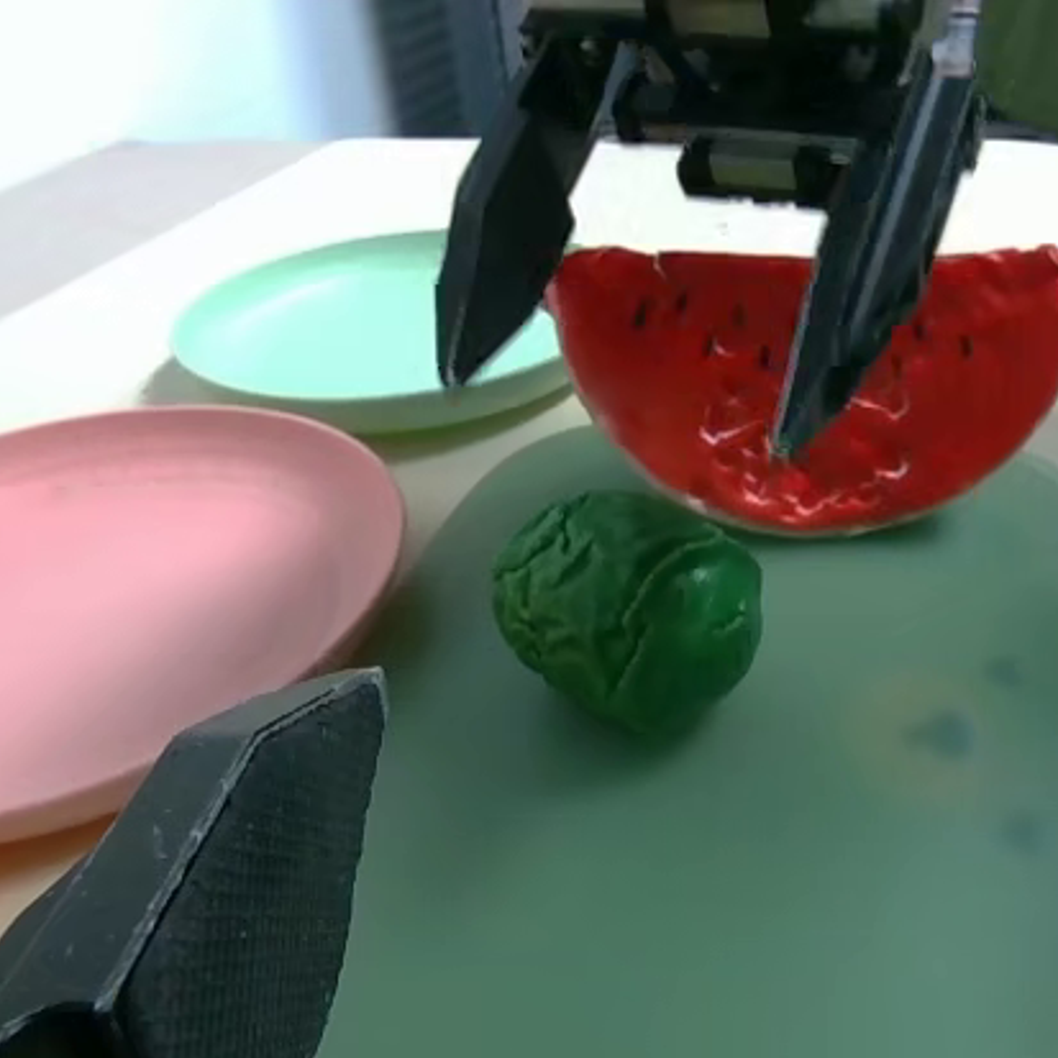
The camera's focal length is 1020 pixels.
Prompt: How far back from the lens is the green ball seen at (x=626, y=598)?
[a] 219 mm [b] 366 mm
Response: a

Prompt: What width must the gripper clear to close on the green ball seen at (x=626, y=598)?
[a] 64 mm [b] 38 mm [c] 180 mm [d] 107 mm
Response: a

